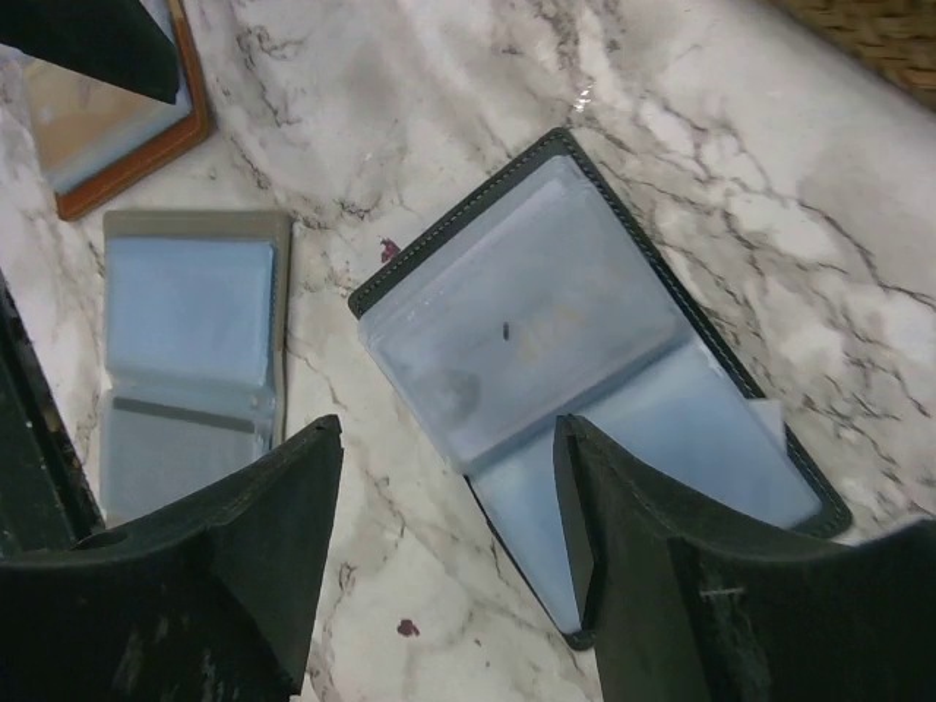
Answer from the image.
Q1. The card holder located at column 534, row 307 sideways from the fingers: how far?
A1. 26 mm to the right

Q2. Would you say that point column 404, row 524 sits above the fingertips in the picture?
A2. no

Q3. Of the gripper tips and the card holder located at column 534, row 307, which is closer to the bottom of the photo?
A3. the gripper tips

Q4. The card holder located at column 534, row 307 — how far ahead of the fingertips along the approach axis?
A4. 50 mm

